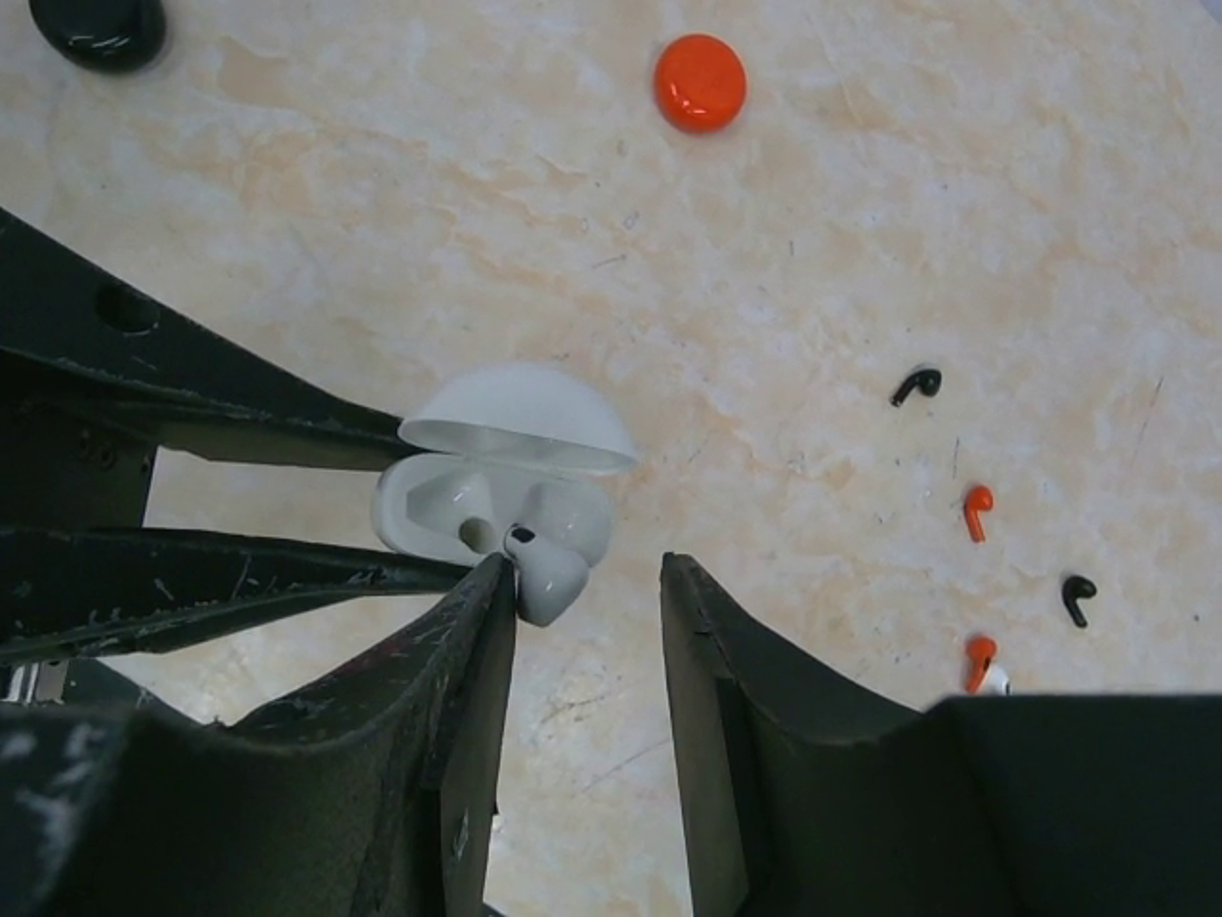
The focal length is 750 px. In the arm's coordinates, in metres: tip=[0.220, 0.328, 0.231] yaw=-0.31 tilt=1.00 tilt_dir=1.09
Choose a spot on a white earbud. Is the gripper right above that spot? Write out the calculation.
White earbud: at (548, 572)
Going straight down, the gripper lands at: (589, 566)
Offset right in the picture ≈ -0.008 m
Offset up in the picture ≈ -0.001 m
Picture right, in the arm's axes = (cos(yaw), sin(yaw)) = (cos(-0.31), sin(-0.31)) = (0.952, -0.305)
Picture up, in the arm's axes = (-sin(yaw), cos(yaw)) = (0.305, 0.952)
Move = offset right × picture right + offset up × picture up = -0.008 × (0.952, -0.305) + (-0.001) × (0.305, 0.952) = (-0.008, 0.001) m
New position = tip + move = (0.220, 0.328) + (-0.008, 0.001) = (0.212, 0.329) m
Distance to move = √((-0.008)² + 0.001²) = 0.008 m
Lined up (within 0.02 m)? 0.008 < 0.02, so yes
